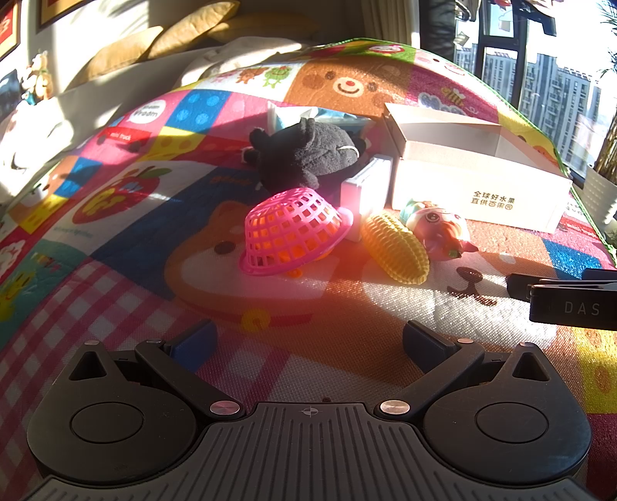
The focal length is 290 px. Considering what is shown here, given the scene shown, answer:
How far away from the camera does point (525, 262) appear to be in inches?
7.90

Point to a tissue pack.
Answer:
(293,116)

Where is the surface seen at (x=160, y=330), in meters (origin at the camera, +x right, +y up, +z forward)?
(-0.087, -0.044, 0.148)

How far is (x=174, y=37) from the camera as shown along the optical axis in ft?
2.594

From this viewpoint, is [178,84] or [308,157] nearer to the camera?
[308,157]

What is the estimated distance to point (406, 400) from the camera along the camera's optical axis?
2.51 inches

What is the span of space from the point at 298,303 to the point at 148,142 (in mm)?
440

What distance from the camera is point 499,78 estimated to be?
6.722 ft

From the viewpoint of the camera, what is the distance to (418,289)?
180 millimetres

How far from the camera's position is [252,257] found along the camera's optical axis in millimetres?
176

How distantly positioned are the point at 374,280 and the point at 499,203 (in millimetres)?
159

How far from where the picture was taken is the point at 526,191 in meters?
0.215

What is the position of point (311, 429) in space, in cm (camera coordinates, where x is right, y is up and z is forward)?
(0.0, -3.7, 5.4)

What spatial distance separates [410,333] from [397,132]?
0.198 meters

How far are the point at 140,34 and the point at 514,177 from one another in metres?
1.424

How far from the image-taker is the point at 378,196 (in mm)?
234

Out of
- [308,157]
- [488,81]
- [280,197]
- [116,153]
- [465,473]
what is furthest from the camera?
[488,81]

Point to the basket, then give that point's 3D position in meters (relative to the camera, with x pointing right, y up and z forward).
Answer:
(293, 233), at (-0.009, 0.012, 0.162)

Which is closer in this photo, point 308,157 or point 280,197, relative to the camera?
point 280,197
